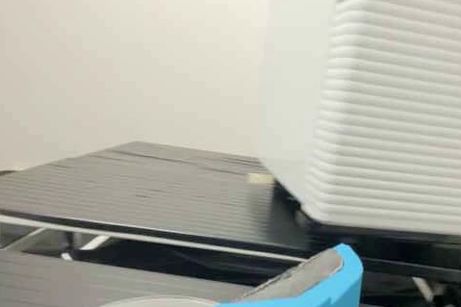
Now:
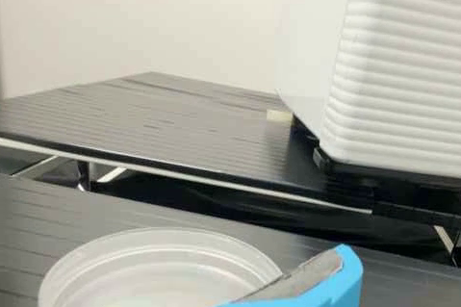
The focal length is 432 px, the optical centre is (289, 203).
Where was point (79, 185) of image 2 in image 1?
[63, 254]
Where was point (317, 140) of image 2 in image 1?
[298, 202]
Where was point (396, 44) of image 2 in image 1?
[364, 121]
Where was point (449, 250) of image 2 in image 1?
[428, 299]
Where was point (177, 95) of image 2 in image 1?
[162, 164]
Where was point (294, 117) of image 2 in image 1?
[275, 180]
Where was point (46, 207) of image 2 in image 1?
[51, 279]
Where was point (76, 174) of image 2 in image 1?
[60, 244]
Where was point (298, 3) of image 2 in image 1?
[275, 81]
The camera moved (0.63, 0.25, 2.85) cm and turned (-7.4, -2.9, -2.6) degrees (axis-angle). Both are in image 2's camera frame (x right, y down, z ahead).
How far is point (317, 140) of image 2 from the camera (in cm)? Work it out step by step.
Match in image 1: (298, 202)
Lens distortion: small
Corrected for the turn = (298, 202) rotated by (7.4, 2.9, 2.6) degrees = (321, 147)
Parallax in y = 147 − 140 = 7 px, too small to triangulate
Depth ≈ 51.8 cm
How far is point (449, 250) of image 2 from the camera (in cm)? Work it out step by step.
Match in image 1: (428, 299)
Lens distortion: small
Corrected for the turn = (428, 299) rotated by (7.4, 2.9, 2.6) degrees = (446, 250)
Parallax in x = 446 − 449 = -3 px, too small to triangulate
Depth ≈ 64.0 cm
